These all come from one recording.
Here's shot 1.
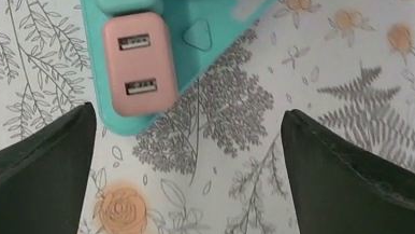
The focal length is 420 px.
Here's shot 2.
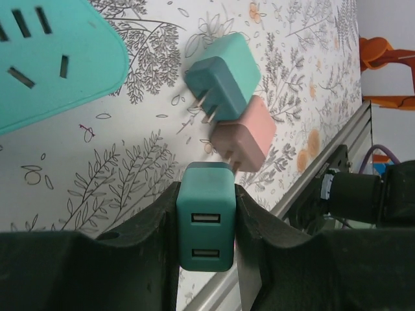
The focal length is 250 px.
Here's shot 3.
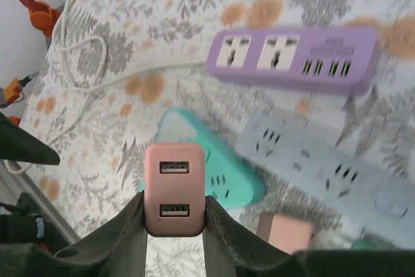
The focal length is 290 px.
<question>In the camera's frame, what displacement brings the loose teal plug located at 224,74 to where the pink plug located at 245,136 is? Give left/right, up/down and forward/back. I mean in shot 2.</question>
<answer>right 1.6 centimeters; down 3.6 centimeters; forward 2.0 centimeters</answer>
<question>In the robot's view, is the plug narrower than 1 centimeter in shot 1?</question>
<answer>no</answer>
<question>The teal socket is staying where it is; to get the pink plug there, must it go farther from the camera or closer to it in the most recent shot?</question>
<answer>farther</answer>
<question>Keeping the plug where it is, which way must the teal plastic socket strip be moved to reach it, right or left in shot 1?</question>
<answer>left</answer>
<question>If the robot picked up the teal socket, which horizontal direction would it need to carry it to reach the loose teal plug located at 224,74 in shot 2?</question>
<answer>right</answer>
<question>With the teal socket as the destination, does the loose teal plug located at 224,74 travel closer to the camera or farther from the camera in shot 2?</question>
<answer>closer</answer>
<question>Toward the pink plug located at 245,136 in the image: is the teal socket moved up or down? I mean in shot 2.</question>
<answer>down</answer>
